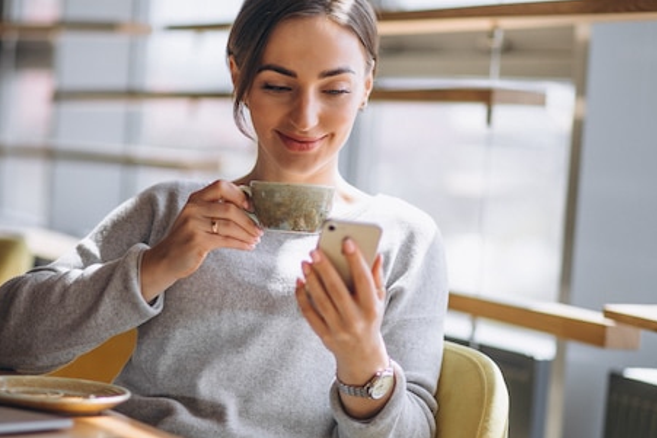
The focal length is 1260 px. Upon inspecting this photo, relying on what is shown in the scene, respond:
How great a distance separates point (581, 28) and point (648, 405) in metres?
1.04

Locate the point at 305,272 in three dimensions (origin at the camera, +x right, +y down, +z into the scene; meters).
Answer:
(-0.03, 0.07, 1.55)

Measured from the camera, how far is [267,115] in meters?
1.93

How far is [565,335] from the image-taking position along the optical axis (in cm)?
260

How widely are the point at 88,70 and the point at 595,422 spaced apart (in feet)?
12.0

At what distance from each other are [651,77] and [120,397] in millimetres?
1924

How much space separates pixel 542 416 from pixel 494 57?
0.87 metres

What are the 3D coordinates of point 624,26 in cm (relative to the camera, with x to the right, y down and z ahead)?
(74, -48, 315)

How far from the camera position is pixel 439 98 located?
306 centimetres

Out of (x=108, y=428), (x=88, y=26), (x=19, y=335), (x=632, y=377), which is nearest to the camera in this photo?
(x=108, y=428)

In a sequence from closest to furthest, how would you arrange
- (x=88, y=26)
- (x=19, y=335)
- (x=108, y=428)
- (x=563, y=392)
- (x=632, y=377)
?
(x=108, y=428), (x=19, y=335), (x=632, y=377), (x=563, y=392), (x=88, y=26)

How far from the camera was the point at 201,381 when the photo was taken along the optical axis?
1859 mm

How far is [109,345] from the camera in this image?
2423 mm

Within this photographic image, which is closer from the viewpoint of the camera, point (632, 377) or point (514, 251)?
point (632, 377)

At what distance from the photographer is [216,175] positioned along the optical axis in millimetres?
4377

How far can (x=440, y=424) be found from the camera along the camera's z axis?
186 cm

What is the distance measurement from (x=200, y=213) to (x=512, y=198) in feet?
6.58

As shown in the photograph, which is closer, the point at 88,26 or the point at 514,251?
the point at 514,251

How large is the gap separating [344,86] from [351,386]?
1.63ft

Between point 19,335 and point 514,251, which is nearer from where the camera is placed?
point 19,335

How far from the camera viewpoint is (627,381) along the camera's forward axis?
108 inches

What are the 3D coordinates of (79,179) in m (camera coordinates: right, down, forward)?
(-1.22, -0.19, 6.13)

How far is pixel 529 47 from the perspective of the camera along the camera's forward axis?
3.54 meters
